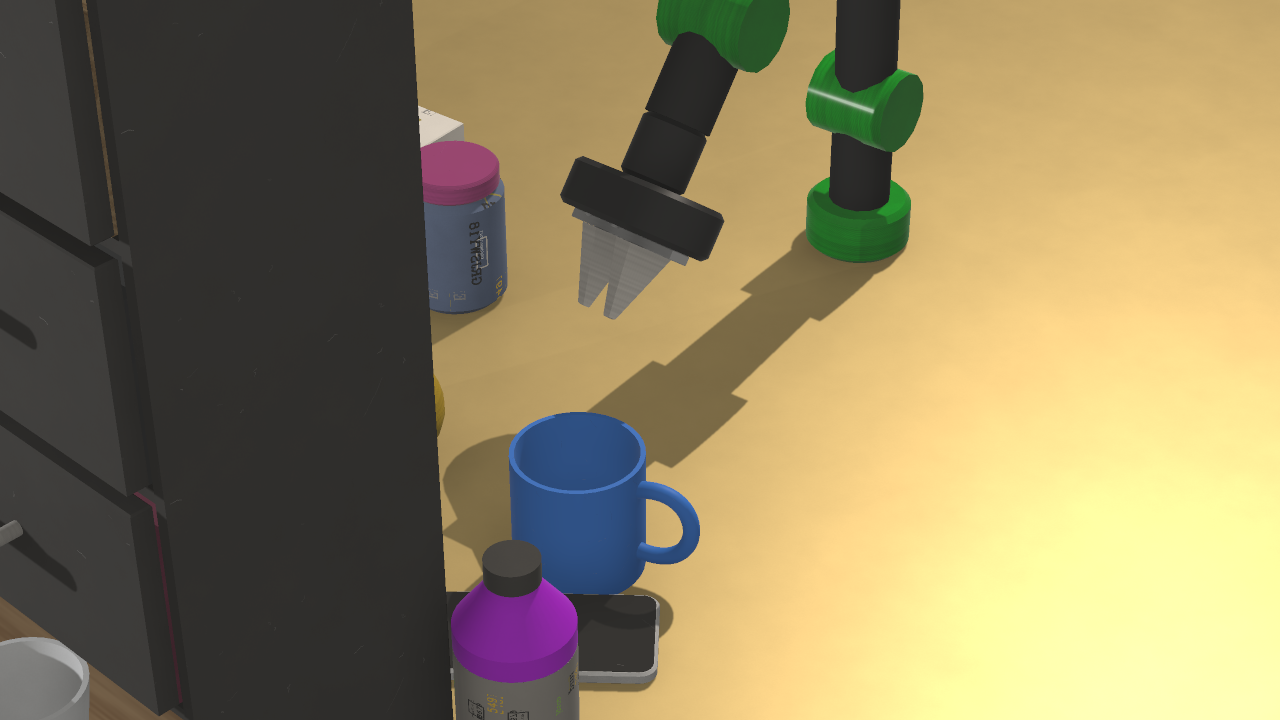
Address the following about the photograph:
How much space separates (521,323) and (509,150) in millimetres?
231

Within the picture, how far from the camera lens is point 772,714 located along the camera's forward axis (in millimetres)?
1389

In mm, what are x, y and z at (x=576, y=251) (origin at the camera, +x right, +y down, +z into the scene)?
(-44, -76, 1778)

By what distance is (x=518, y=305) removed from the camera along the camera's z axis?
1722 millimetres

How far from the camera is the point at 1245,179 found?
6.095 feet

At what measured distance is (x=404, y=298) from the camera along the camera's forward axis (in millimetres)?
1181

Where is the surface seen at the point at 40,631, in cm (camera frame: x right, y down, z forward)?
(-33.6, 15.2, 143.1)

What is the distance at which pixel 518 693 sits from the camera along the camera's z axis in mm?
1295

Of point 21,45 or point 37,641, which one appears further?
point 37,641

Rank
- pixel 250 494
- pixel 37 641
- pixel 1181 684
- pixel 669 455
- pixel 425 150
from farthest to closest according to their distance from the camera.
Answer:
1. pixel 425 150
2. pixel 669 455
3. pixel 1181 684
4. pixel 37 641
5. pixel 250 494

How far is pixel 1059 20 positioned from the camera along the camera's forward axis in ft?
6.775

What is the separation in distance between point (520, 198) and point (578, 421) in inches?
15.15

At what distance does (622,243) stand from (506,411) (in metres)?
0.167

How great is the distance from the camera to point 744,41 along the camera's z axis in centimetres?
150.2

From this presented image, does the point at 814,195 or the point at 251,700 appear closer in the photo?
the point at 251,700

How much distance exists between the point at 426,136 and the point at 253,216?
0.645 meters

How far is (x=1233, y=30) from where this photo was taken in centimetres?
205.0
